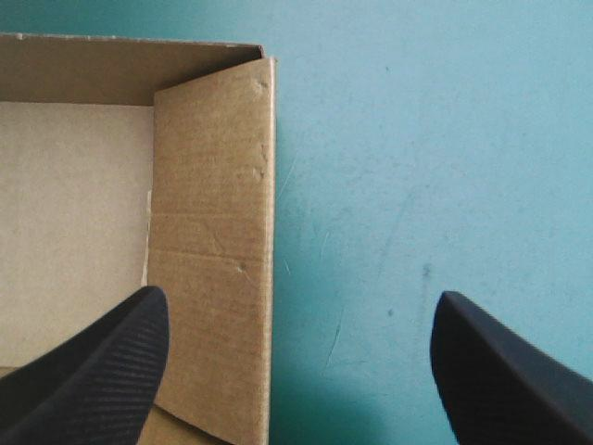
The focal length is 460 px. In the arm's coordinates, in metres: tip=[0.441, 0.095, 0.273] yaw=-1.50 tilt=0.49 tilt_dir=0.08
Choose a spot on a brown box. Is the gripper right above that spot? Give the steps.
Brown box: pixel (136, 143)
Spot straight below the gripper: (297, 283)
Gap right in the image ≈ -0.109 m
Gap up in the image ≈ 0.091 m
Image right, in the arm's axes = (cos(yaw), sin(yaw)) = (cos(-1.50), sin(-1.50)) = (0.071, -0.997)
Image up, in the arm's axes = (-sin(yaw), cos(yaw)) = (0.997, 0.071)
Move = gap right × image right + gap up × image up = -0.109 × (0.071, -0.997) + 0.091 × (0.997, 0.071) = (0.083, 0.115) m
Target = tip + move = (0.441, 0.095) + (0.083, 0.115) = (0.524, 0.210) m
Length of the move = √(0.083² + 0.115²) = 0.142 m
Lined up (within 0.02 m)? 0.142 ≥ 0.02, so no
